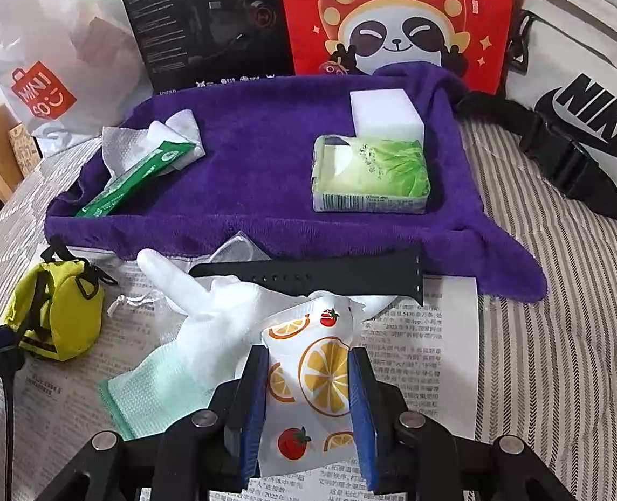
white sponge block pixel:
(x=385, y=113)
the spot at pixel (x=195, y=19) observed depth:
30.4 cm
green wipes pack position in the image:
(x=140, y=180)
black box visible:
yes
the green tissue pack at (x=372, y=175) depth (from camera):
19.9 cm
